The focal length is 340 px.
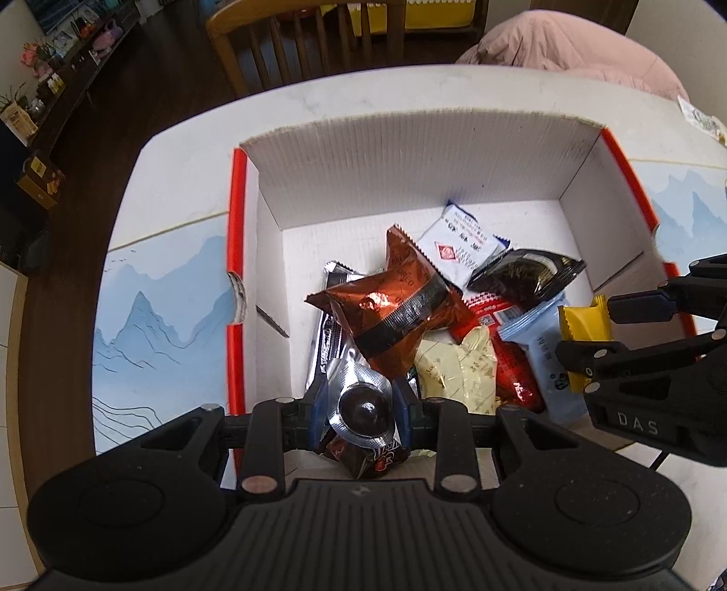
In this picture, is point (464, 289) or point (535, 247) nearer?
point (464, 289)

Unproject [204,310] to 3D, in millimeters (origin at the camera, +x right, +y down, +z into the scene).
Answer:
(-138, 7, 280)

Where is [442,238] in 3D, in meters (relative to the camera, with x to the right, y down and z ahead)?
(0.067, -0.052, 0.264)

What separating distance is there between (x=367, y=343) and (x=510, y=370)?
0.11 m

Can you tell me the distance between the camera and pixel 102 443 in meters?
0.24

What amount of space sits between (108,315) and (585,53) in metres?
0.92

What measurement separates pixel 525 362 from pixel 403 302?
105 millimetres

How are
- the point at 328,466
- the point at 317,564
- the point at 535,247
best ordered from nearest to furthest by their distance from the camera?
the point at 317,564, the point at 328,466, the point at 535,247

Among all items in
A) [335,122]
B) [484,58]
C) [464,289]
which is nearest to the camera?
[335,122]

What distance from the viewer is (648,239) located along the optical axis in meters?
0.17

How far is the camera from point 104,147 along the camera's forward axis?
1465mm

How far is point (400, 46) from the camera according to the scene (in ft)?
2.13

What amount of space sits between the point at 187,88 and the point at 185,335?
6.672 ft

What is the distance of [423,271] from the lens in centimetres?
20.2

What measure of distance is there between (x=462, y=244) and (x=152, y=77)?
103.21 inches

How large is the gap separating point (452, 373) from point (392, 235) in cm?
10.1

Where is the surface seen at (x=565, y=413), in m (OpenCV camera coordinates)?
(0.139, 0.074, 0.190)

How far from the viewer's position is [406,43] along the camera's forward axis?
1.46 meters

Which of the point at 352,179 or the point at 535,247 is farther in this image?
the point at 535,247

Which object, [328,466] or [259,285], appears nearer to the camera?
[259,285]

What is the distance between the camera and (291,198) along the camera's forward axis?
260 millimetres

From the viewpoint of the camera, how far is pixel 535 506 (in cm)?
4.9

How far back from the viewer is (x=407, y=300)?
0.19 m
